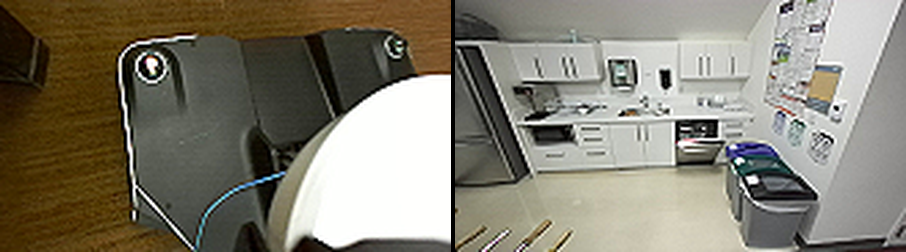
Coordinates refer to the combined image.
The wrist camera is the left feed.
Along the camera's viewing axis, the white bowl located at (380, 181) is 133mm out.
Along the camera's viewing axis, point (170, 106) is 434mm out.
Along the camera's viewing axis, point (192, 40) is 473mm out.
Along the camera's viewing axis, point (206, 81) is 459mm out.
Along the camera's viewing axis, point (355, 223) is 130mm out.
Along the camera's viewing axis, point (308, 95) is 544mm out.
